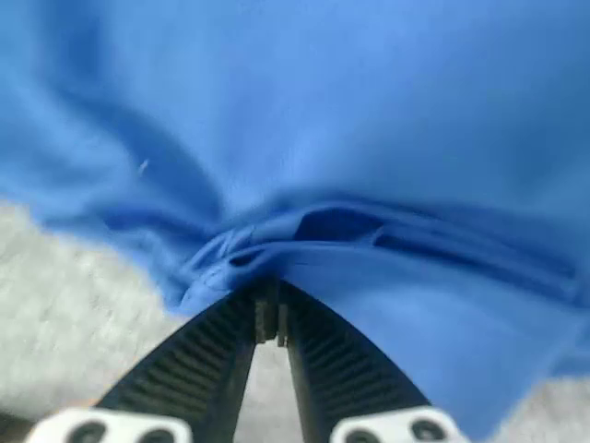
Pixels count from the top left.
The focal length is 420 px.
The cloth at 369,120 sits 10.8 centimeters from the camera.
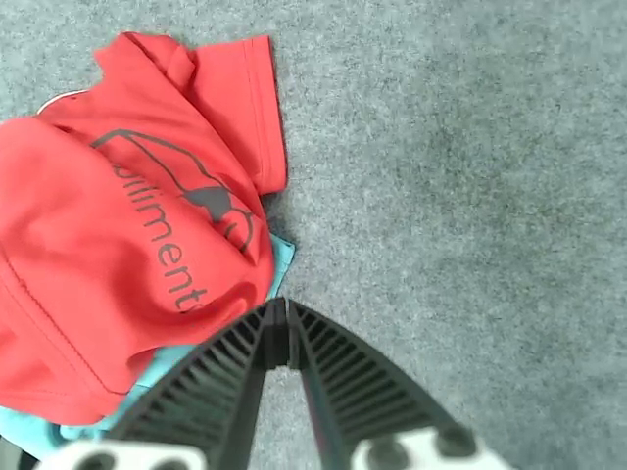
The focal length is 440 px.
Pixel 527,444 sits 26.7 centimeters from the camera.
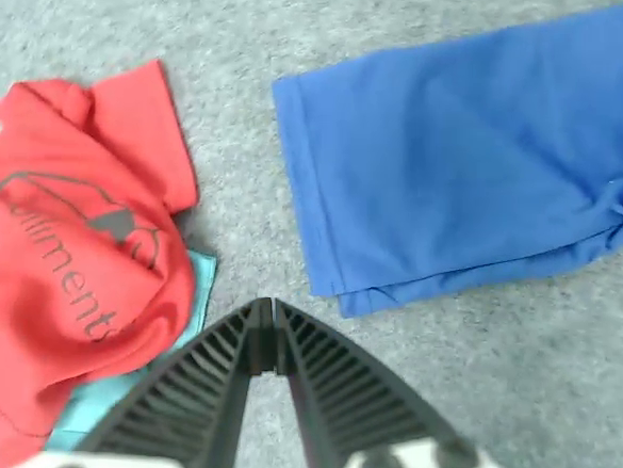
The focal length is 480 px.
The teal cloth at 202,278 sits 26.9 centimeters from the camera.
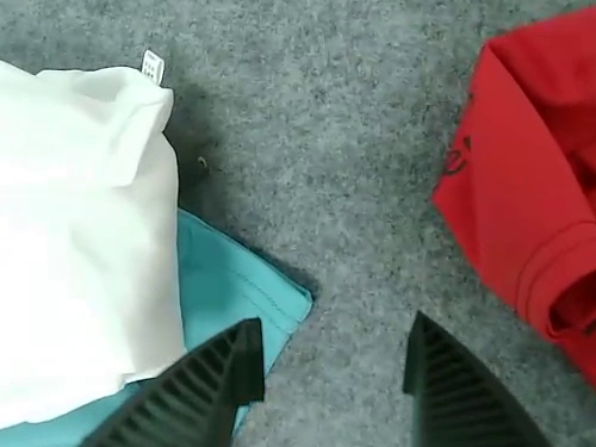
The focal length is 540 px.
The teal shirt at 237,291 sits 20.9 centimeters from the camera.
